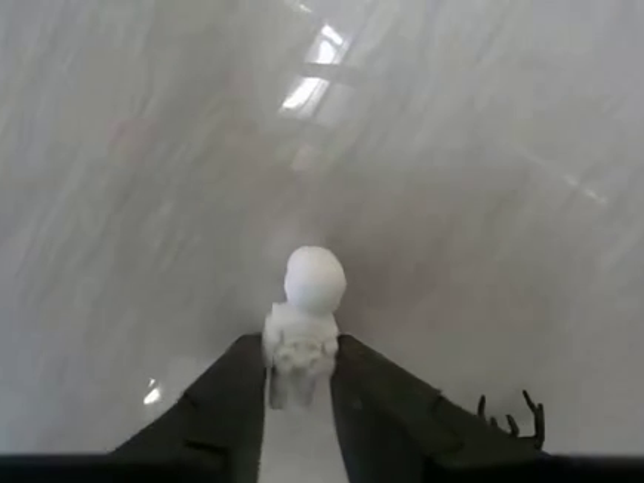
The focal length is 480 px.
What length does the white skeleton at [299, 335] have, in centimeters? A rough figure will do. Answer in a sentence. The physical length of the white skeleton at [299, 335] comes to roughly 3 cm.
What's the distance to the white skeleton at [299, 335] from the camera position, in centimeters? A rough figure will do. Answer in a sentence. The depth of the white skeleton at [299, 335] is 9 cm.
